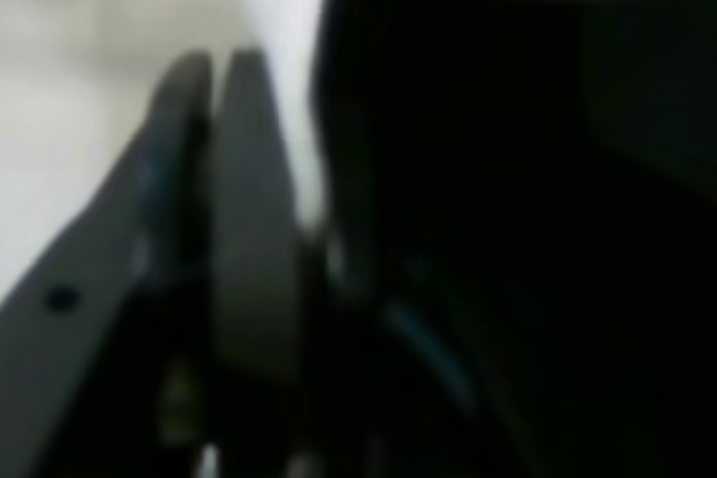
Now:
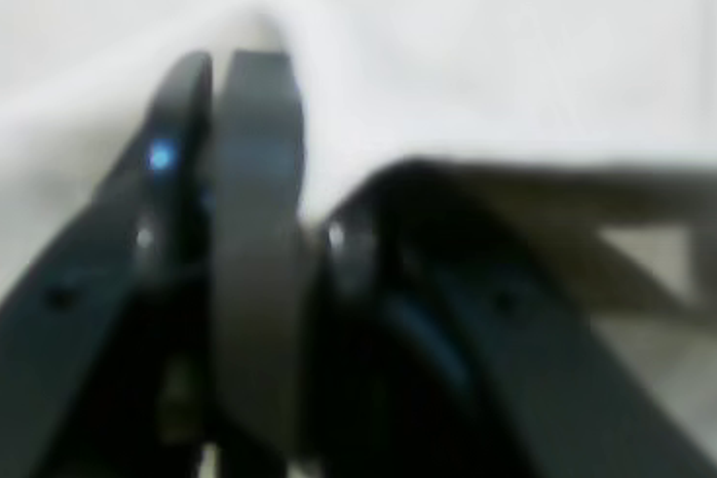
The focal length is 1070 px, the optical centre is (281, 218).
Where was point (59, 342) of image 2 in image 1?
on the gripper
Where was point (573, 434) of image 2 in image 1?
on the gripper
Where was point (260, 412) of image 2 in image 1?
on the gripper
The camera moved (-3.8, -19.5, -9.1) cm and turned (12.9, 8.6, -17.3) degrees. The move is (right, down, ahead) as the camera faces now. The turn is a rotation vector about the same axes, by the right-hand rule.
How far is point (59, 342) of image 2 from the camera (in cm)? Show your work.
Same point in image 1: it moves with the camera, so can't triangulate
Depth by eye ≈ 7.9 cm
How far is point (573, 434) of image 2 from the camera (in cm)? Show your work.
Same point in image 1: it moves with the camera, so can't triangulate
Depth by eye ≈ 7.1 cm
